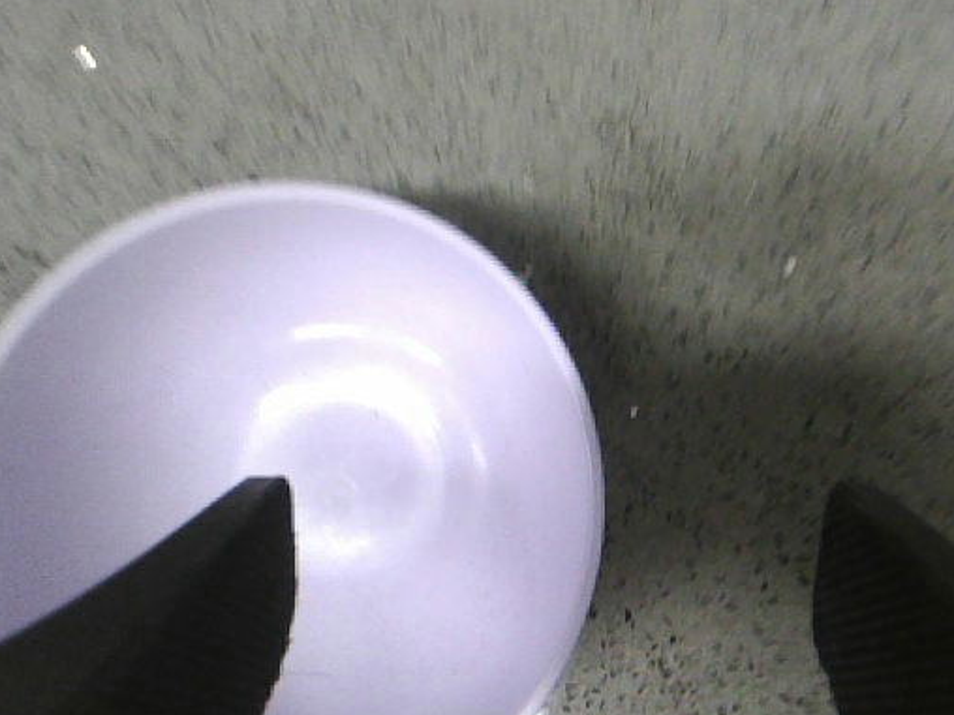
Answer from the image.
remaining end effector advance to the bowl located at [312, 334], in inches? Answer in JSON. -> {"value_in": 4.5}
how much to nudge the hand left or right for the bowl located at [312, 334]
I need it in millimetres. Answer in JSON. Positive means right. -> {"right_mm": -62}
